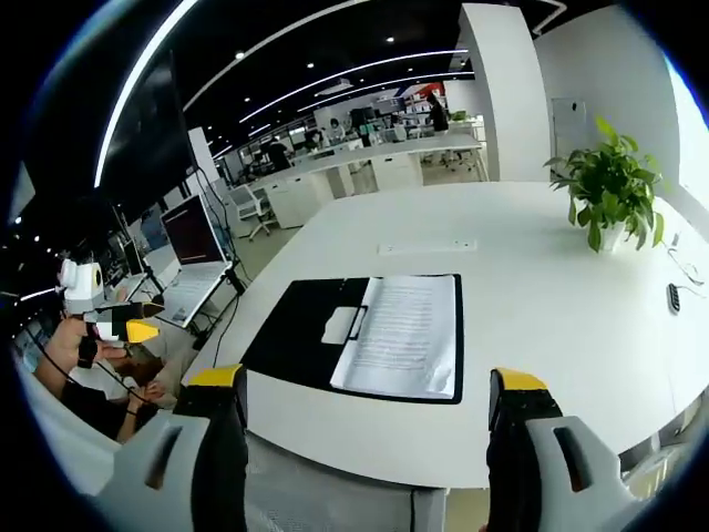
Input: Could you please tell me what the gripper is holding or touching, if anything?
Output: Nothing; it appears empty
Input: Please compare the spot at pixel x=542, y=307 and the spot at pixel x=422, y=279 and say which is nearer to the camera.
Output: The spot at pixel x=542, y=307
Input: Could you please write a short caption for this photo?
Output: A wide-angle view of a white table in a modern office, seen from between two gripper jaws.
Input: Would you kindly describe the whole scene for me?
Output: A white table holds an open black folder with printed papers and a leafy green potted plant. To the left there is an open laptop and part of a seated person. Behind the table is a large office with long white desks, a few people and bright strip lights on a dark ceiling.
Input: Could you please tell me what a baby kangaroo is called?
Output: A joey
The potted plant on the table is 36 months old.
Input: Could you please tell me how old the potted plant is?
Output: The potted plant is 36 months old.
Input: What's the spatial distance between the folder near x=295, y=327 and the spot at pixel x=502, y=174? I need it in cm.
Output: 285 centimeters
